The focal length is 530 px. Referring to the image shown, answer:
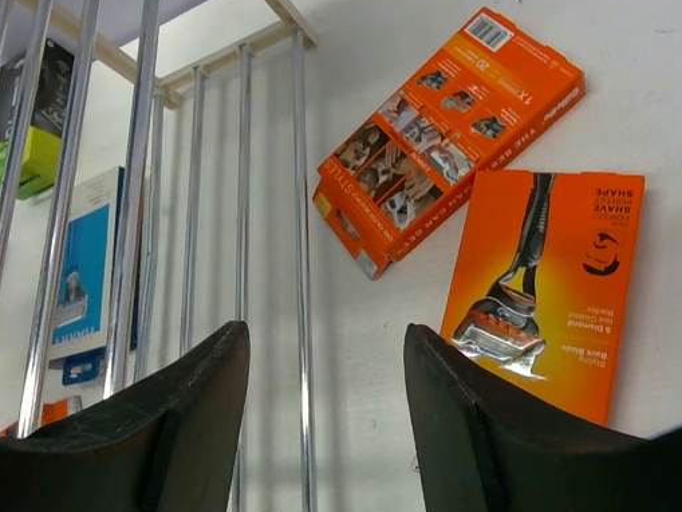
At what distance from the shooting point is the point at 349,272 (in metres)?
0.401

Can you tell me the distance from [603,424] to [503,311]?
78 mm

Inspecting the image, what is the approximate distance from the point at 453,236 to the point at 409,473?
0.524 ft

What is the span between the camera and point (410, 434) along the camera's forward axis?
0.344 metres

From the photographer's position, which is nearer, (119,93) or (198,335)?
(198,335)

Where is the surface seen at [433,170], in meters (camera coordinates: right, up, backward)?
(0.063, 0.058, -0.363)

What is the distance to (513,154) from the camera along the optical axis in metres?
0.360

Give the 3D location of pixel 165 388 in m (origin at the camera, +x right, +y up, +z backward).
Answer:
(-0.031, -0.024, -0.093)

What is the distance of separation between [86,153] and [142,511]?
647 millimetres

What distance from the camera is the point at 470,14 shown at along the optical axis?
418 mm

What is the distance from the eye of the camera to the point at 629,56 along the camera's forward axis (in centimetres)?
34.8

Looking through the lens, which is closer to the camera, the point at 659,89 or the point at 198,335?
the point at 659,89

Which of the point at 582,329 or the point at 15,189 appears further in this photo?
the point at 15,189

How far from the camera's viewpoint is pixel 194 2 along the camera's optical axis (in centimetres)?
60.4

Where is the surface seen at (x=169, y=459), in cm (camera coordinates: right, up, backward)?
(-2.4, -2.9, -7.4)

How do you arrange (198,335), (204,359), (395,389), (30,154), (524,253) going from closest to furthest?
(204,359) → (524,253) → (395,389) → (198,335) → (30,154)

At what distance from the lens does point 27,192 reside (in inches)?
25.28

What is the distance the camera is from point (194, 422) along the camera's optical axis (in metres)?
0.088

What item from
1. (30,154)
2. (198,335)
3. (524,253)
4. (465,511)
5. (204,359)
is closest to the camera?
(465,511)

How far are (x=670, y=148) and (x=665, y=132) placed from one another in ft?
0.038

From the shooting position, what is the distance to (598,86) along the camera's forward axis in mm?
352

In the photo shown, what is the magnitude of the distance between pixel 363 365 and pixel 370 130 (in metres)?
0.174

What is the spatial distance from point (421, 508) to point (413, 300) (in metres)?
0.133
